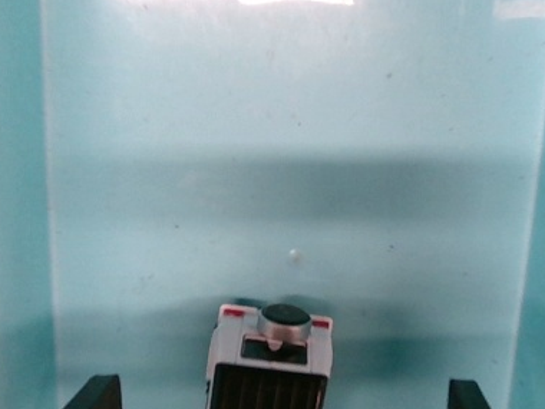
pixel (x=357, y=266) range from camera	25 cm.
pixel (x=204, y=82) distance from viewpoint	23 cm.
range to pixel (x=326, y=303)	26 cm.
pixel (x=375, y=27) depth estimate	23 cm.
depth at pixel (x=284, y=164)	24 cm.
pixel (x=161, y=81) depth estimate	23 cm.
